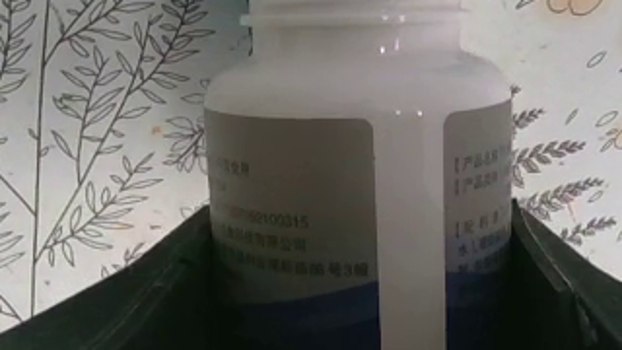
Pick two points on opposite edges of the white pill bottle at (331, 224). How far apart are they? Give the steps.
Real size ≈ 4.6 cm
Endpoints: (212, 224), (508, 224)
Size in pixels = 508 - 212 = 296 px
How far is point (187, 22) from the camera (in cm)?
17.0
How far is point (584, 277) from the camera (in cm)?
10.3
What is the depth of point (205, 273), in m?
0.12
